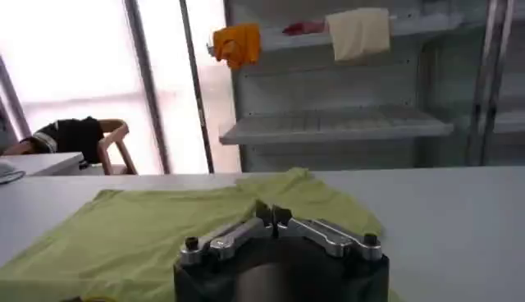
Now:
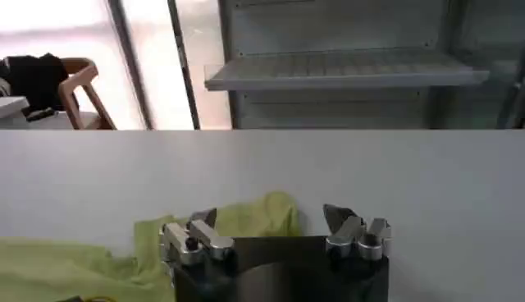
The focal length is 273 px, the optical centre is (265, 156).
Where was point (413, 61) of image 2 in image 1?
[394, 116]
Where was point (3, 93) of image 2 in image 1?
[50, 150]
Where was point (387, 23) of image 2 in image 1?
[371, 86]
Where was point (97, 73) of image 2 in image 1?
[128, 131]
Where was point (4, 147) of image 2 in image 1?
[78, 187]
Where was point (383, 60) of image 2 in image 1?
[368, 116]
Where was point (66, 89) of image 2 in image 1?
[103, 146]
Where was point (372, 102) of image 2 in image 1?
[365, 152]
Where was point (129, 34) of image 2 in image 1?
[156, 99]
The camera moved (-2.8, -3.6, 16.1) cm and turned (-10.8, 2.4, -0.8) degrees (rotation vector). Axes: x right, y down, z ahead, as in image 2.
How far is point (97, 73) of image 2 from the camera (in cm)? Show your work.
Same point in image 1: (128, 131)
Lens distortion: small
Corrected for the turn = (128, 131) rotated by (10.8, -2.4, 0.8) degrees = (109, 74)
Disparity in x = 109 − 97 = 12 px
Pixels from centre = 109 − 265 = -156 px
Depth = (focal length × move right − pixels from centre × move ahead) / disparity = (273 × (-2.8) − (-156) × 16.1) / 12 = (-764.4 − (-2511.6)) / 12 = 1747.2 / 12 = 145.6 cm
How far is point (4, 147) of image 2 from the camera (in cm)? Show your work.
Same point in image 1: (78, 187)
Lens distortion: small
Corrected for the turn = (78, 187) rotated by (10.8, -2.4, 0.8) degrees = (61, 133)
Disparity in x = 61 − 4 = 57 px
Pixels from centre = 61 − 265 = -204 px
Depth = (focal length × move right − pixels from centre × move ahead) / disparity = (273 × (-2.8) − (-204) × 16.1) / 57 = (-764.4 − (-3284.4)) / 57 = 2520 / 57 = 44.2 cm
